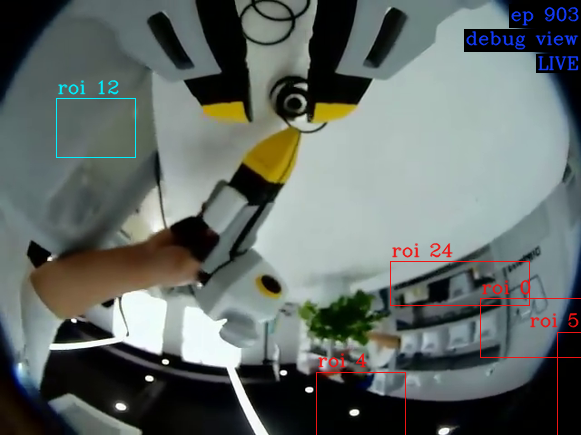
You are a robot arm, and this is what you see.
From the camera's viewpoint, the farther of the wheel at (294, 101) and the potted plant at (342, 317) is the potted plant.
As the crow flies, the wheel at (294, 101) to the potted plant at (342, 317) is 28.6 inches.
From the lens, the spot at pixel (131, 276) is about 5.7 inches away.
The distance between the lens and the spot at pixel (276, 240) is 17.2 inches.
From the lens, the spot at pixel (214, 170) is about 9.7 inches away.
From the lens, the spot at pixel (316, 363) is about 122.5 inches away.
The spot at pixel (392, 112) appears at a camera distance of 6.2 inches.
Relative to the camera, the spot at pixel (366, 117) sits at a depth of 6.7 inches.
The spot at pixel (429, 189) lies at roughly 10.1 inches from the camera.
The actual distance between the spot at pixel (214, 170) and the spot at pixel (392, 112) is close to 9.1 inches.
